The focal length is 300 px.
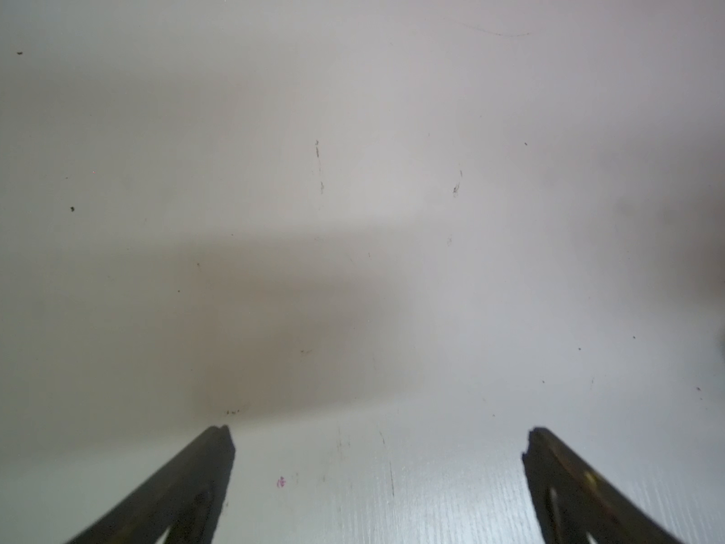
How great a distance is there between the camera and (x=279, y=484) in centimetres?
15.8

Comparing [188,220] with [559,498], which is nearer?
[559,498]

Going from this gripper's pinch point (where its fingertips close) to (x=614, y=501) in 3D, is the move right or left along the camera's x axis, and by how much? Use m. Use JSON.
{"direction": "right", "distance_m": 0.049}

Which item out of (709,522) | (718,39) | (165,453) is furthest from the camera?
(718,39)

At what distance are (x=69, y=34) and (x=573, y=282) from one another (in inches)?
14.28

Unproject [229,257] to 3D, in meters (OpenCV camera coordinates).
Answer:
(-0.077, -0.008, 0.181)

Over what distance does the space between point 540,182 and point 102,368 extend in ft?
0.952

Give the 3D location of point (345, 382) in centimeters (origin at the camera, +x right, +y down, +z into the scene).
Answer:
(-0.9, 5.8, 17.2)

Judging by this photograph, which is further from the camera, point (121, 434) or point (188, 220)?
point (188, 220)

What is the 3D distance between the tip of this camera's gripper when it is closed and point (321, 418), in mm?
80

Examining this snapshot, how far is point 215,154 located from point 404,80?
14.2 centimetres

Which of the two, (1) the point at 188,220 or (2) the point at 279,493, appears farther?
(1) the point at 188,220

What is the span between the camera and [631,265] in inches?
8.25

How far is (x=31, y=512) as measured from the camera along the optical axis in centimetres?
14.6

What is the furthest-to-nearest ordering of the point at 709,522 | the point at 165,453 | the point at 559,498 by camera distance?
the point at 709,522
the point at 165,453
the point at 559,498

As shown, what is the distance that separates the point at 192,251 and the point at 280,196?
58mm

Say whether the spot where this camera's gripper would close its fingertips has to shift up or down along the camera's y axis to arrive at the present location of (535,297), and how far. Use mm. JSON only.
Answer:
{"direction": "up", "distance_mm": 34}

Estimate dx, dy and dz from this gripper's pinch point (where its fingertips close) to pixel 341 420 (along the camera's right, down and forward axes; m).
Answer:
(-0.016, 0.026, 0.072)

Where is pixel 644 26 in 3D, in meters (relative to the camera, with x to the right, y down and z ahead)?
(0.265, -0.216, 0.270)

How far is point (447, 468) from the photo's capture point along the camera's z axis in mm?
167

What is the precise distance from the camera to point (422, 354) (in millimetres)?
180

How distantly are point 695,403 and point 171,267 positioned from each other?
1.119ft

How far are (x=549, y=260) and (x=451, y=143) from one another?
103mm

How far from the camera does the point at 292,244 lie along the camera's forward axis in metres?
0.186

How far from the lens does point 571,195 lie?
0.713 ft

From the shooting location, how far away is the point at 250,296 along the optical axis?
0.177m

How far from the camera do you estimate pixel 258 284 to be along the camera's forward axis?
7.04 inches
